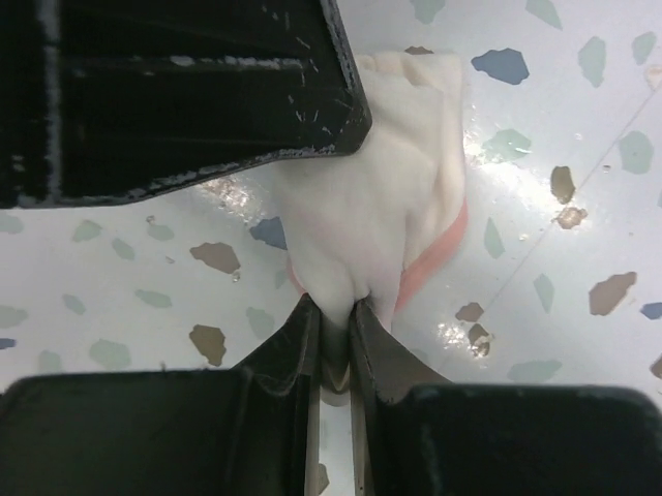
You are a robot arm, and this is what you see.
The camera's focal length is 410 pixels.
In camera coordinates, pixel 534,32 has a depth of 139 millimetres.
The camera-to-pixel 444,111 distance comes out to 136 millimetres.
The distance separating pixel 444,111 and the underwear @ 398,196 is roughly 35 millimetres.
